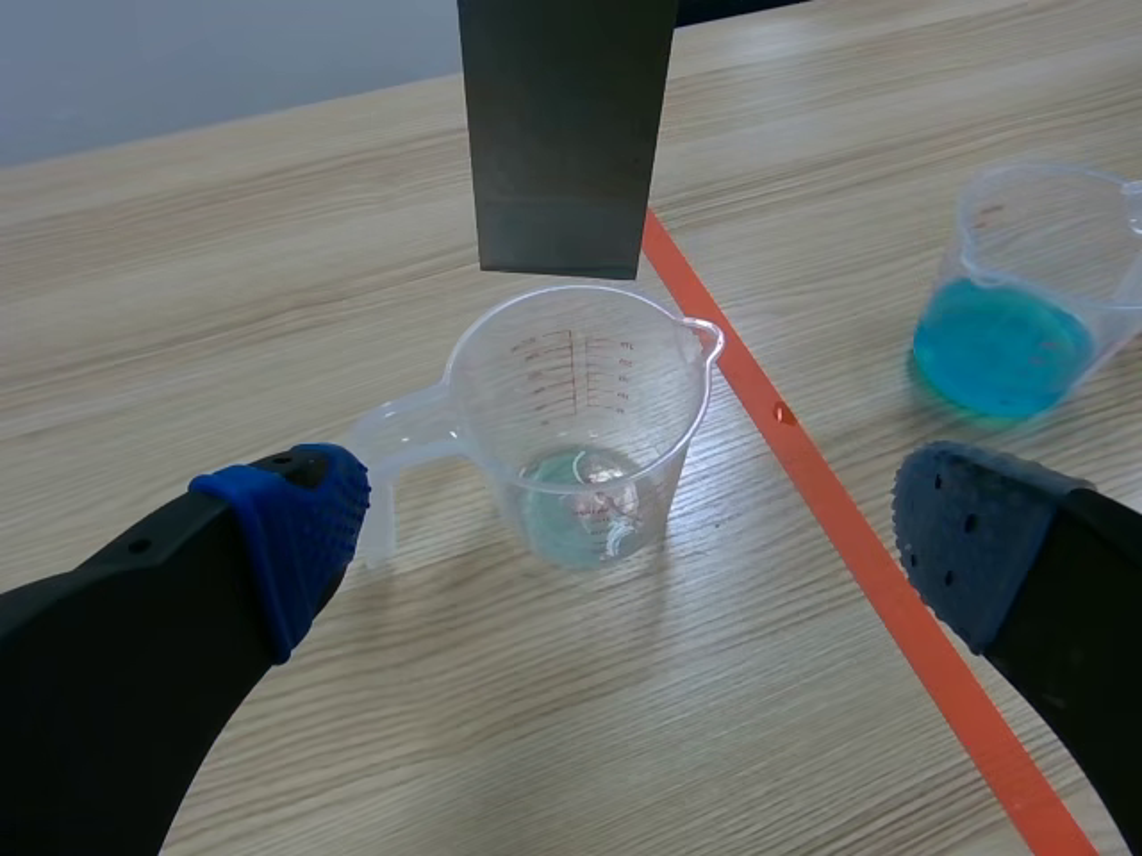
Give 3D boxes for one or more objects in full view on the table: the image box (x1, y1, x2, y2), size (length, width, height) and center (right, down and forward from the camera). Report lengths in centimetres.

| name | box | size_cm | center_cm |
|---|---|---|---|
| clear plastic measuring cup | [346, 285, 724, 567] | [13.7, 8.2, 8.7] | [-1.7, 0.4, 28.6] |

